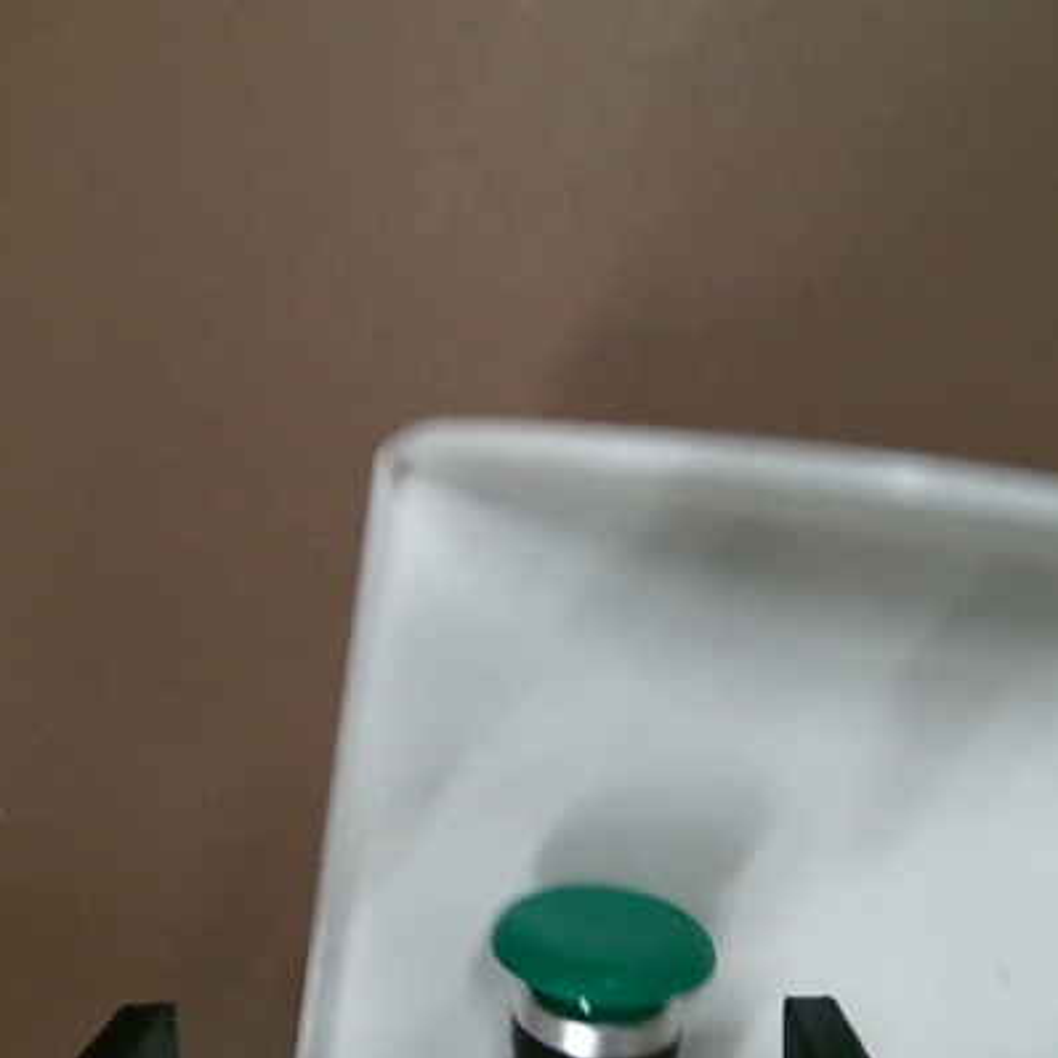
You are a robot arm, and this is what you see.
gripper opening for the round green cap ... 4.9 cm
